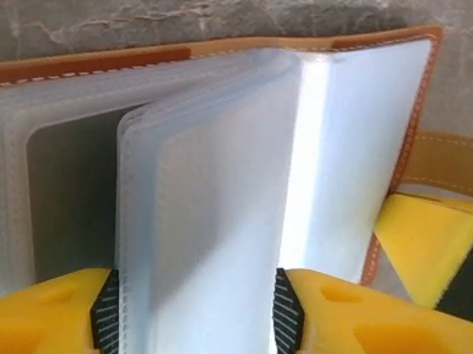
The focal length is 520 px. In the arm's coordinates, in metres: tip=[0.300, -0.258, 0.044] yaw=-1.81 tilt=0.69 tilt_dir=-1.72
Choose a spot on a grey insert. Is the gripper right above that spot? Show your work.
Grey insert: at (68, 192)
Where the gripper would land: (173, 271)
Offset right in the image ≈ -0.016 m
Offset up in the image ≈ 0.020 m
Image right, in the arm's axes = (cos(yaw), sin(yaw)) = (cos(-1.81), sin(-1.81)) = (-0.237, -0.972)
Image up, in the arm's axes = (-sin(yaw), cos(yaw)) = (0.972, -0.237)
Move = offset right × image right + offset up × image up = -0.016 × (-0.237, -0.972) + 0.020 × (0.972, -0.237) = (0.023, 0.011) m
Target = tip + move = (0.300, -0.258) + (0.023, 0.011) = (0.323, -0.247) m
Length of the move = √(0.023² + 0.011²) = 0.025 m
Lined up (within 0.02 m)? 0.025 ≥ 0.02, so no
